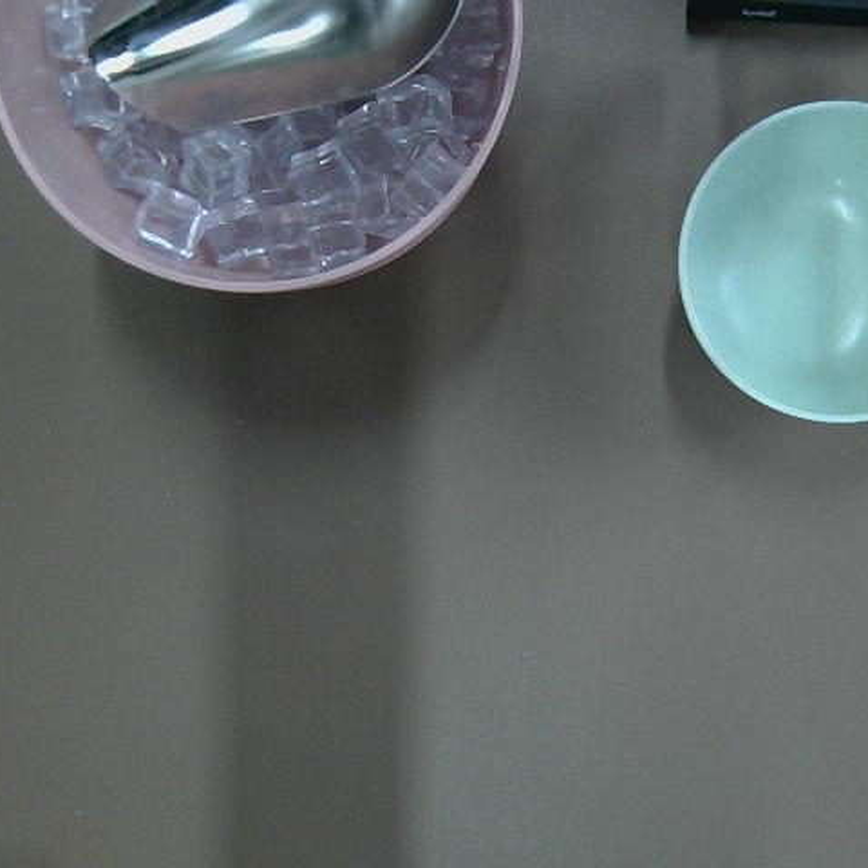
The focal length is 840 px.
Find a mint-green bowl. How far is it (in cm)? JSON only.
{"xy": [839, 245], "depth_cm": 40.2}
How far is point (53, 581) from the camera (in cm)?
40.1
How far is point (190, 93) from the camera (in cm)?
31.8
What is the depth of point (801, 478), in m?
0.407
